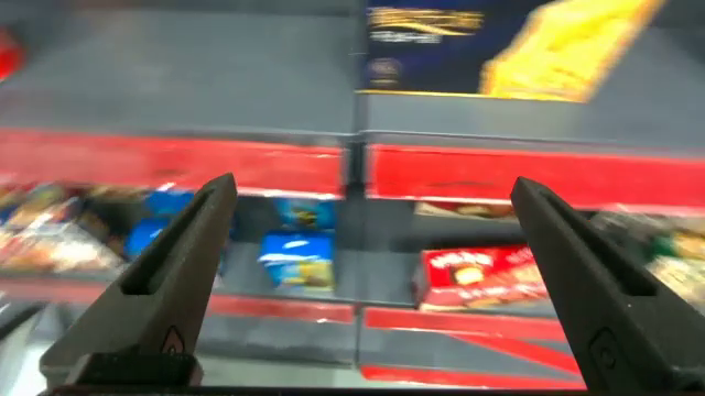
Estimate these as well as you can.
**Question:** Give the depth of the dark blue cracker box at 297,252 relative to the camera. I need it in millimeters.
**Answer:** 460 mm.

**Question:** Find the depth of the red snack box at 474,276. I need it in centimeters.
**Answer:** 45.7 cm.

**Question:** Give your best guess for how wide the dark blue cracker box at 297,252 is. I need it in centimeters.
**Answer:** 9.4 cm.

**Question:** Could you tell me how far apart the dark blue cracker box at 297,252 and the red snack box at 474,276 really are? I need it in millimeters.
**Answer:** 228 mm.

